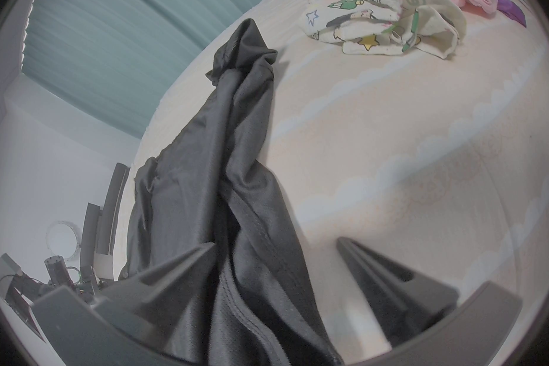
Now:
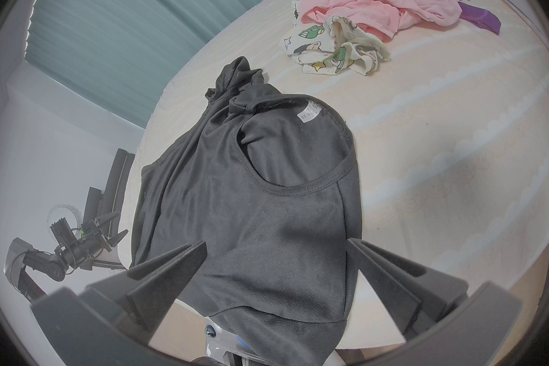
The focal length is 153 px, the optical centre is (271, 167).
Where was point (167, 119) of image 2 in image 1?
[159, 131]
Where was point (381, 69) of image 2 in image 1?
[458, 54]
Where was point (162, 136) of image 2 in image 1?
[153, 152]
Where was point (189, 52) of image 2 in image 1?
[186, 61]
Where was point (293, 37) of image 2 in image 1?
[319, 9]
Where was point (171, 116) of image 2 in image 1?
[163, 127]
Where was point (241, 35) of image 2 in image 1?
hidden
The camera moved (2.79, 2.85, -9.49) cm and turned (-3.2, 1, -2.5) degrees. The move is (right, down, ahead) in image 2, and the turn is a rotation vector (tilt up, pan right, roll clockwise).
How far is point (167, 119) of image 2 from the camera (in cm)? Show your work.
Same point in image 1: (159, 131)
Lens distortion: too large to triangulate
Estimated depth ~ 58.6 cm
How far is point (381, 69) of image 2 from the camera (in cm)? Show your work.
Same point in image 1: (458, 54)
Lens distortion: too large to triangulate
Estimated depth ~ 14.7 cm
